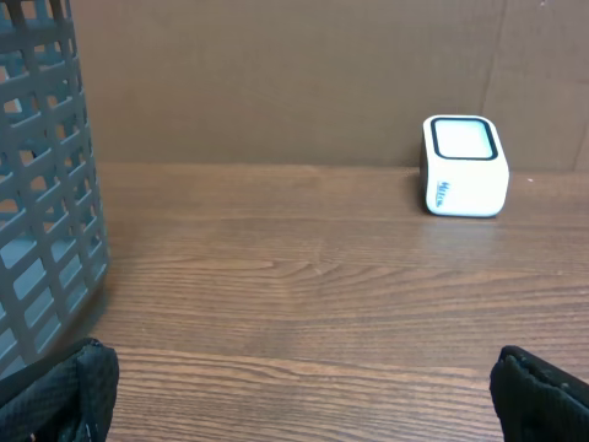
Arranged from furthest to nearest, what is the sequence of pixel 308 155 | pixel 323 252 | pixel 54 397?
pixel 308 155 → pixel 323 252 → pixel 54 397

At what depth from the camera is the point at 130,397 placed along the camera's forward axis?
0.280m

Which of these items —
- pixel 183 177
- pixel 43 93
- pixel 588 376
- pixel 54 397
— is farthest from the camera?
pixel 183 177

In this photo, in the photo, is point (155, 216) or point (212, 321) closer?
point (212, 321)

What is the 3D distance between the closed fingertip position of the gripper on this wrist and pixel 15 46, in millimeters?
226

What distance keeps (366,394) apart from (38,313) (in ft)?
0.735

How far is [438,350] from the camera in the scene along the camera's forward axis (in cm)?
30.5

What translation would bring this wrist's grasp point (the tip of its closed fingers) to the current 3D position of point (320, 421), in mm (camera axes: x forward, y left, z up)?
(164, -17, -97)

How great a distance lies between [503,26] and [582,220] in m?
0.261

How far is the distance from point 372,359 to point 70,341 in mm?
233

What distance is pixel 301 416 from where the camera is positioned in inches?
10.33

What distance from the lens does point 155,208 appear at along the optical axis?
0.524 meters

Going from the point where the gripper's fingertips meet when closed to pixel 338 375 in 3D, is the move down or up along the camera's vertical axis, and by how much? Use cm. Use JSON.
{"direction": "down", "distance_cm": 7.8}

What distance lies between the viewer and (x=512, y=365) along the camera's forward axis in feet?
0.286

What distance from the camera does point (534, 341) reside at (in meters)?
0.308

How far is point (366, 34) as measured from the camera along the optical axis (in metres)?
0.538

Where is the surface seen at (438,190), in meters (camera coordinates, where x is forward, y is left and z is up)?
(0.464, -0.169, 0.035)

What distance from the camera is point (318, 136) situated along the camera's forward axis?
2.062 feet

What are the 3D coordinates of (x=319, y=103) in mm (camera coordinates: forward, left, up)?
(601, -38, 177)

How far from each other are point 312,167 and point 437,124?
196 mm

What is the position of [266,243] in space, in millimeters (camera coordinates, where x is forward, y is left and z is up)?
(443, 30, -25)

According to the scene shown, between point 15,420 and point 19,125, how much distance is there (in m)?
0.204

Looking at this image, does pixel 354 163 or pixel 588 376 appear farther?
pixel 354 163

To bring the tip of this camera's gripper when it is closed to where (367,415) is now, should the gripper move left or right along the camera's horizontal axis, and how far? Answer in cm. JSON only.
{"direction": "right", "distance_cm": 4.8}

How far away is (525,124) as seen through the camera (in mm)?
558

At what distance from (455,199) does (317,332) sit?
0.815 ft
